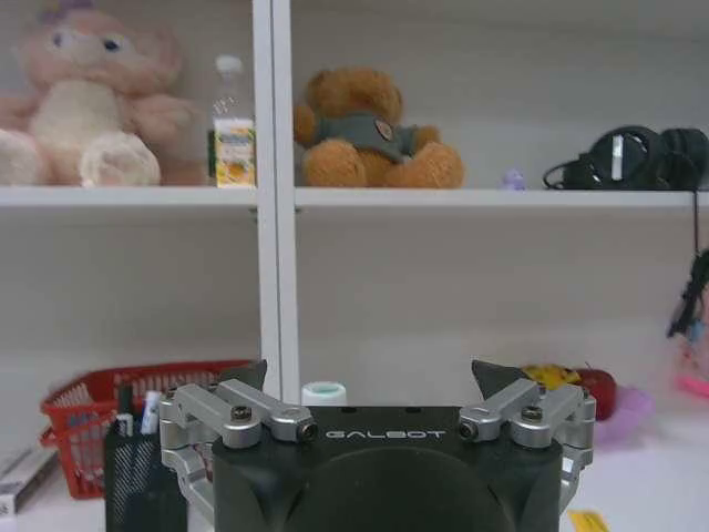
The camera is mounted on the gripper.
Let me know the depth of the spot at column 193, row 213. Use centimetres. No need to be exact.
52

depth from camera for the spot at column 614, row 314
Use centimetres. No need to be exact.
80

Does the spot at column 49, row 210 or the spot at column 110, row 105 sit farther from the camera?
spot at column 110, row 105

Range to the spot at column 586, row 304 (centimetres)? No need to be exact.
79

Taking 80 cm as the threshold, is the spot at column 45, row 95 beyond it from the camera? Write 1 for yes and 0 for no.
0

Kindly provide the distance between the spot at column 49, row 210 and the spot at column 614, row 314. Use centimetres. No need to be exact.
89

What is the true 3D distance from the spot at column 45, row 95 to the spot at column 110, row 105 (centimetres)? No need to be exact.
8

